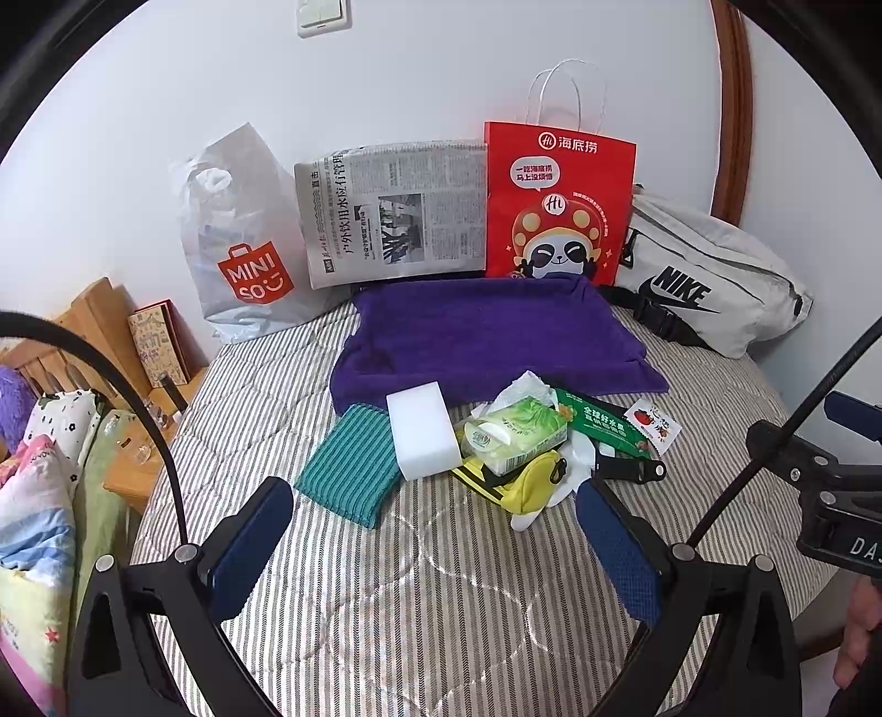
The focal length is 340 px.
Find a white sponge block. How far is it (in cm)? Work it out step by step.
Position in the image: (423, 431)
Edge pixels: (394, 439), (451, 423)
Size in the image = √((451 − 394)² + (439 − 423)²) = 59 px
Physical size ≈ 4.9 cm
Distance = focal length × physical size / size in the image = 340 × 4.9 / 59 = 28.2 cm
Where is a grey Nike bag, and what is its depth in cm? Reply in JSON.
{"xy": [711, 282], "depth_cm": 37.0}
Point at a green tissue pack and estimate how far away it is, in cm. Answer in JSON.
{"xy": [516, 436], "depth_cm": 26.6}
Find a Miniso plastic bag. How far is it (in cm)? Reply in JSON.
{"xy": [243, 249], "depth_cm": 35.2}
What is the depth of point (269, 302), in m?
0.43
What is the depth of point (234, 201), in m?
0.30
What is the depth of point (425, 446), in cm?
26.6
